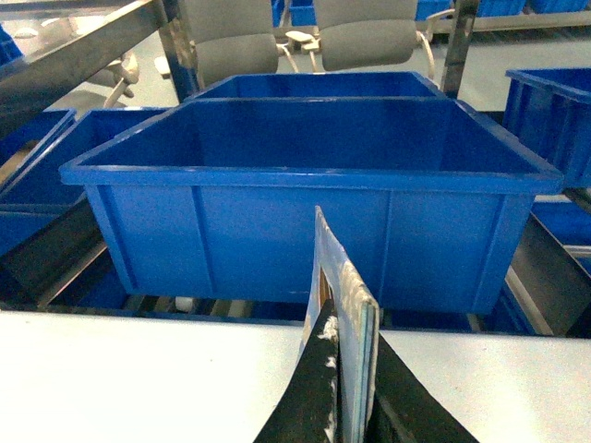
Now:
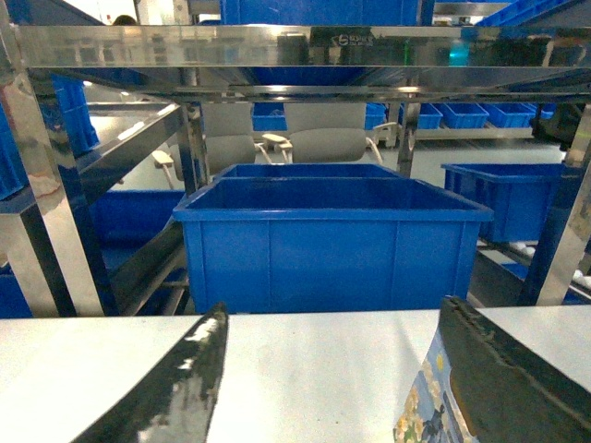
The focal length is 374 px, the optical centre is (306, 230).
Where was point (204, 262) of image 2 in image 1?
[121, 237]
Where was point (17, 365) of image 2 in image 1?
out of view
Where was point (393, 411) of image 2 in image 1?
out of view
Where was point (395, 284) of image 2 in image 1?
[390, 276]
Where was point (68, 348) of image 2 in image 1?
out of view
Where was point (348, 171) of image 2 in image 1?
[376, 83]
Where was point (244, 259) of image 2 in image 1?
[171, 235]
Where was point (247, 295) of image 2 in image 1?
[186, 279]
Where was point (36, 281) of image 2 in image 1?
out of view
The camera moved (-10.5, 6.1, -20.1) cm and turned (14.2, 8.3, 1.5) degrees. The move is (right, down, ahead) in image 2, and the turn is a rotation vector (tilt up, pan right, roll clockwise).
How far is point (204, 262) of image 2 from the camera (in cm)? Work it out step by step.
Match in image 1: (121, 237)
Lens distortion: small
With the camera's turn undone = (121, 237) rotated by (-14.2, -8.3, -1.5) degrees = (40, 344)
Parallax in x = 40 - 204 = -164 px
Pixels from centre = 40 - 306 = -266 px
Depth = (focal length * move right - pixels from centre * move ahead) / parallax = (374 * (-10.5) - (-266) * (-20.1)) / (-164) = (-3927 - 5346.6) / (-164) = -9273.6 / (-164) = 56.5 cm
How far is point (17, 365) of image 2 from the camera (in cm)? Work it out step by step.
Match in image 1: out of view, so can't triangulate
Estimated depth: about 42.3 cm
